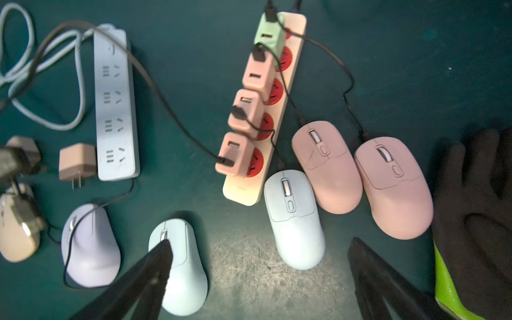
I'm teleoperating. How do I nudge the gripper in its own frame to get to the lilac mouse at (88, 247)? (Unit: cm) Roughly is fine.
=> 23 left, 13 down, 10 forward
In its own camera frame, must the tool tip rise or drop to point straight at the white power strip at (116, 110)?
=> up
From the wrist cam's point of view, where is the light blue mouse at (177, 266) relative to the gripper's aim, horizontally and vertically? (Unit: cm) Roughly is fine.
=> 10 left, 13 down
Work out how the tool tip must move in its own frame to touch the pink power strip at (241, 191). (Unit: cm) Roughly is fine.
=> 2 left, 5 down, 12 forward
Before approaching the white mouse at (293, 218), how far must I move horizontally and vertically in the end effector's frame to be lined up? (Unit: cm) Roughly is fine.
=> 4 right, 7 down
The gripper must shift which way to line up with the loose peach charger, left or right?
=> left
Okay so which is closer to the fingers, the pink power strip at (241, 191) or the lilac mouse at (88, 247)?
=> pink power strip
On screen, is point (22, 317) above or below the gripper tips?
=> below
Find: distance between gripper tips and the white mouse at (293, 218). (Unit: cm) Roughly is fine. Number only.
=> 12
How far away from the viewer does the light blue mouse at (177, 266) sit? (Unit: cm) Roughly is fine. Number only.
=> 22
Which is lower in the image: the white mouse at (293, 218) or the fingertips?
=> the fingertips
